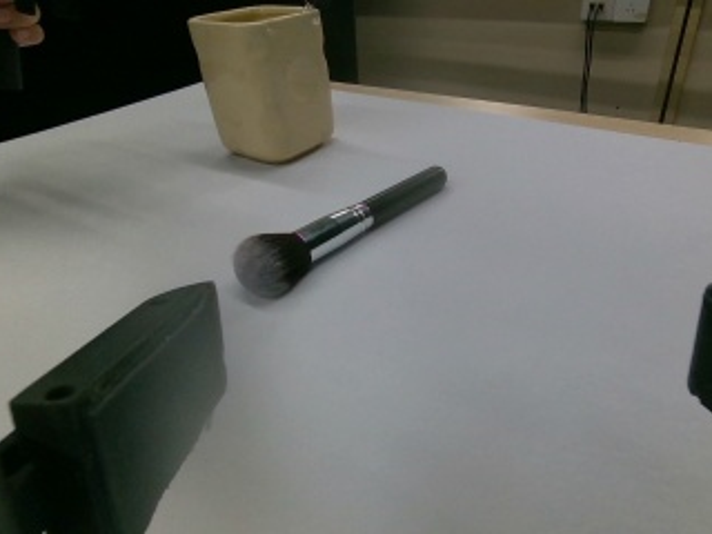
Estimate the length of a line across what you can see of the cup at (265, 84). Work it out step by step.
Actual span ≈ 9.6 cm
Opposite edges: (208, 93), (327, 75)
Apparent span = √((327 - 208)² + (93 - 75)²) = 120 px
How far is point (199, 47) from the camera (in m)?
0.369
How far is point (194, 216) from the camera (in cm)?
33.6
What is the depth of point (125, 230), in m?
0.325
